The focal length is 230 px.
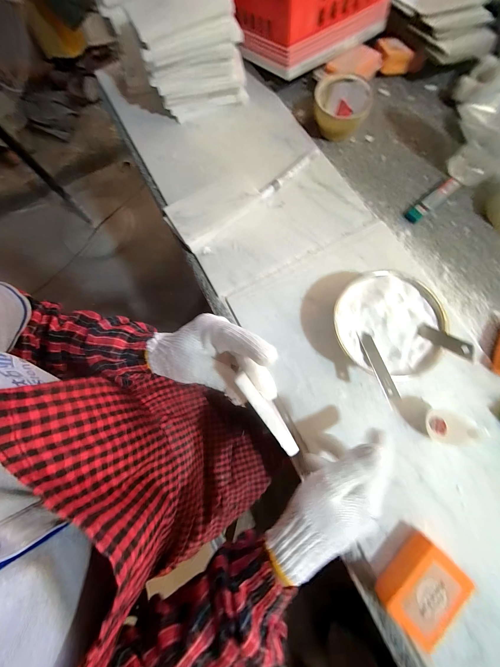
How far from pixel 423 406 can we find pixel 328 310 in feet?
0.64

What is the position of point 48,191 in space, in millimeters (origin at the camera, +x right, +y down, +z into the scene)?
(-1419, -998, 1600)

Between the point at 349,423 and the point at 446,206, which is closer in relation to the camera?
the point at 349,423

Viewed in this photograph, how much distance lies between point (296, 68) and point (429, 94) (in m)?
0.28

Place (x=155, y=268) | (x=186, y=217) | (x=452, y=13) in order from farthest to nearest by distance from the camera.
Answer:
(x=155, y=268) → (x=452, y=13) → (x=186, y=217)

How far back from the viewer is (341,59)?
44.6 centimetres

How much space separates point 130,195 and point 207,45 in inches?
51.80

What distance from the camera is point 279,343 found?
0.35 metres

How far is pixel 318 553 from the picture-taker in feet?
0.67

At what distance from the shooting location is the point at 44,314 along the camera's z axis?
263 mm

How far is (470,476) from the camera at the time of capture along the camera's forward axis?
31.1 centimetres

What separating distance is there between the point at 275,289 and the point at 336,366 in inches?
6.10

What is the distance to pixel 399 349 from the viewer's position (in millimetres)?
309

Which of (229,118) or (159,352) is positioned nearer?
(159,352)

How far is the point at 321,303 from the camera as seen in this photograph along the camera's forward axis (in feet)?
1.17

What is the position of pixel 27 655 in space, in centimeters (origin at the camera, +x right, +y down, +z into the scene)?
(-12.1, 17.5, 12.4)

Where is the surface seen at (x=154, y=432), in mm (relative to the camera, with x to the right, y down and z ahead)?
(-116, 120, 275)

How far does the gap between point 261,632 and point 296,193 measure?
55.2cm

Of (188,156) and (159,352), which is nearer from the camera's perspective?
(159,352)

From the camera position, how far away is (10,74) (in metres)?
0.69

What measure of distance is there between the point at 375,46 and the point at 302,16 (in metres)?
0.16

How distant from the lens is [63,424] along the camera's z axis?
0.601ft

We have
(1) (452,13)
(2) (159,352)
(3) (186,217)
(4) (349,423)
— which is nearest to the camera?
(2) (159,352)
